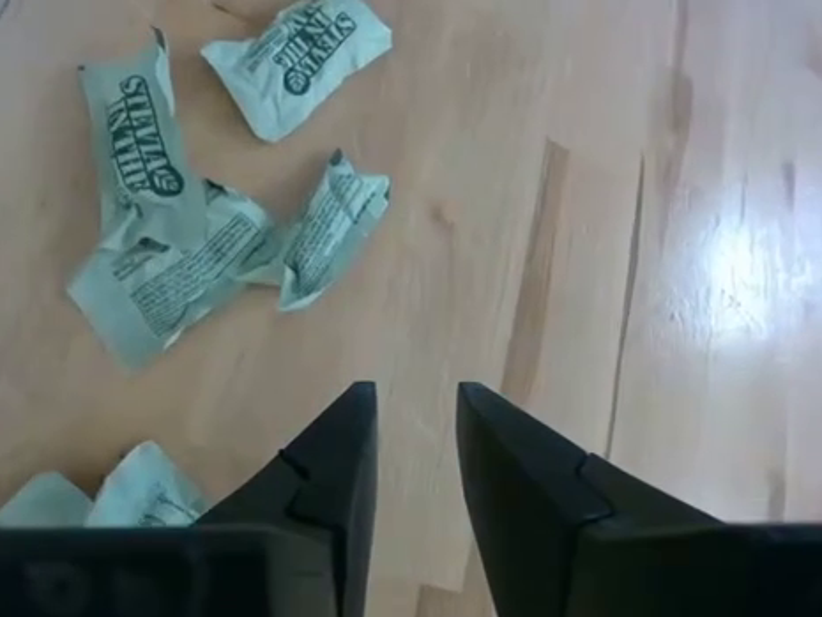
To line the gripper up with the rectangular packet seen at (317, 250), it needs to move 1.0 inches to the left.
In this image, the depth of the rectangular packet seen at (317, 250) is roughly 6.0 inches.
